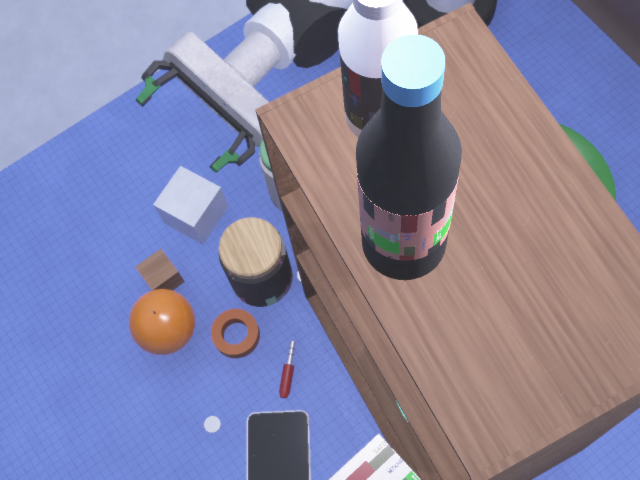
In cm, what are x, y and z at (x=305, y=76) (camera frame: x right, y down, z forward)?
(-2.0, -22.2, 123.3)

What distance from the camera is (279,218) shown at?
1159mm

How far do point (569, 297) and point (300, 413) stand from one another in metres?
0.505

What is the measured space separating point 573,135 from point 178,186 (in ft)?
1.642

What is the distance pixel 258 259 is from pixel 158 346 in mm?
159

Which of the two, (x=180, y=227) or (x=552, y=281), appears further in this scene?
(x=180, y=227)

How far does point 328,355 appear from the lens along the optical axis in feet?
3.572

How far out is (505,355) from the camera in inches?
23.93

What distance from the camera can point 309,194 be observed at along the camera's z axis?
2.169ft

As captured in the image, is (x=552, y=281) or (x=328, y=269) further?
(x=328, y=269)

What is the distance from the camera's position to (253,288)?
1.044 metres

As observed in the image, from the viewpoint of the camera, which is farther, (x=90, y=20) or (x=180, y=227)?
(x=90, y=20)

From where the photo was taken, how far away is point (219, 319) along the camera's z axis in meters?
1.095

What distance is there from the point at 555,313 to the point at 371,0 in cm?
24.4

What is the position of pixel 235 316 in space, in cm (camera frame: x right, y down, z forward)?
(-10.2, 9.2, 109.5)

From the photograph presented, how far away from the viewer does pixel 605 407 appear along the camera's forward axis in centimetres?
59.0

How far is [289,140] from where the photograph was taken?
678 millimetres
